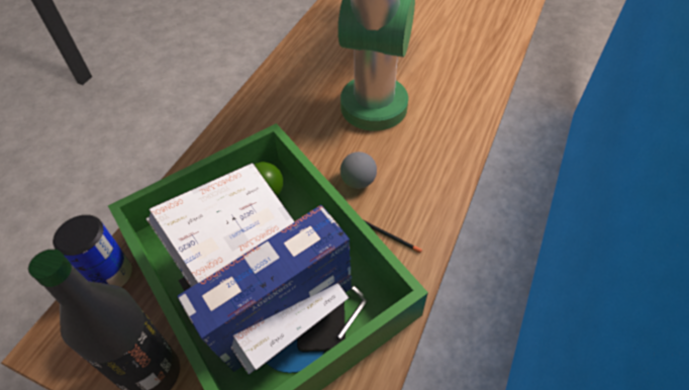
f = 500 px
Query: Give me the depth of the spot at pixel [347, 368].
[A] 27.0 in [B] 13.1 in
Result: [A]
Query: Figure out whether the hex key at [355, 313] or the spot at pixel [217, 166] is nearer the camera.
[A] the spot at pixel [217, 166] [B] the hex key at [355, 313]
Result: [B]
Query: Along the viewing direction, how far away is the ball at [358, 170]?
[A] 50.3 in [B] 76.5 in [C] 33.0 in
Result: [C]
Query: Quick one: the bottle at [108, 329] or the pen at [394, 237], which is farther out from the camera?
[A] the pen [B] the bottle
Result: [A]
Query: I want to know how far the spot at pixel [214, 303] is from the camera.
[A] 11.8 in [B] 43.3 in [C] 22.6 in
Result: [C]
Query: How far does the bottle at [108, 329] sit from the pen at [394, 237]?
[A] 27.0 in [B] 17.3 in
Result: [B]
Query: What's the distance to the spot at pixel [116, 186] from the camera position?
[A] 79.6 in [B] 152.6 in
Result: [A]
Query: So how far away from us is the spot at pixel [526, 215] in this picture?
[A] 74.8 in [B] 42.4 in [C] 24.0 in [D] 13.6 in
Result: [A]
